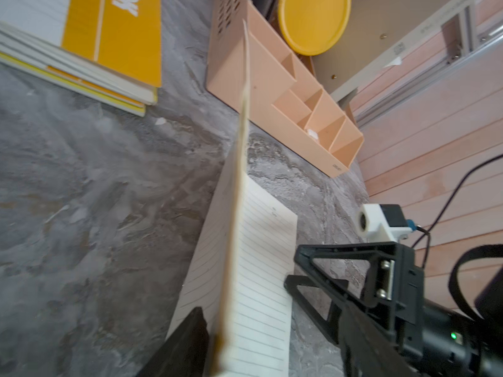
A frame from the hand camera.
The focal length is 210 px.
(1) What would it take, sideways and vertically, for the arm to point at the lined page at (259,318), in centimeters?
Solution: left: 1.5, then down: 11.4
(2) How far must the end effector move forward until its tips are level with the lined page at (259,318), in centimeters? Digits only.
Solution: 7.4
(3) The notebook at (242,262) closer than 5.7 cm to the fingertips?
Solution: No
